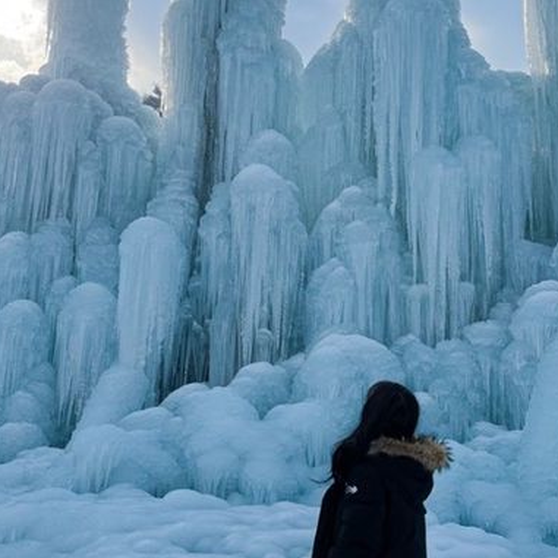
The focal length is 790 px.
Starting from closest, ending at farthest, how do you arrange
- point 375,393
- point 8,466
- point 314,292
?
point 375,393 < point 8,466 < point 314,292

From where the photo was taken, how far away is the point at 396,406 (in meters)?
2.68

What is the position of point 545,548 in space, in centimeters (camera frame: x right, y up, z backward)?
(230, -233, -680)

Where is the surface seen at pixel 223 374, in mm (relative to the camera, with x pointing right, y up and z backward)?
(-799, -1371, -11427)

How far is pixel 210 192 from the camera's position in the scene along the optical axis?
1320 centimetres

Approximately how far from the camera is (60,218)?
12529 millimetres

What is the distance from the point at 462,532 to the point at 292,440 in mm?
2329

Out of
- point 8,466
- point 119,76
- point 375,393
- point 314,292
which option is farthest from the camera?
point 119,76

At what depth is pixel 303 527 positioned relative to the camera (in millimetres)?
7139

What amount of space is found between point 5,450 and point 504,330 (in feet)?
21.1

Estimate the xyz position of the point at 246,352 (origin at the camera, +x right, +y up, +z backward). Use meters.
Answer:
(-0.45, -1.03, -11.11)

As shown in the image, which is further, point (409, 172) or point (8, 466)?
point (409, 172)

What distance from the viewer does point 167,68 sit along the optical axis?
46.7ft

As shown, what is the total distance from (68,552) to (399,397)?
488 cm

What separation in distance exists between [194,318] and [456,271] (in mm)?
3940

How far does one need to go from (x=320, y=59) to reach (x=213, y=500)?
322 inches

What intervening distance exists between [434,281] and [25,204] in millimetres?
6572

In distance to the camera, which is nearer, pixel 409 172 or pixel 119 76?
pixel 409 172

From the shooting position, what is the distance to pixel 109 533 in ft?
22.4

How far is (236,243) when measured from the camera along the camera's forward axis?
37.7 ft

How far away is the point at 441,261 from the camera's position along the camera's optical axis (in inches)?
430

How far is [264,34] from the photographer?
13.8 metres

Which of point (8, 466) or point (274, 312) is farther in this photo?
point (274, 312)
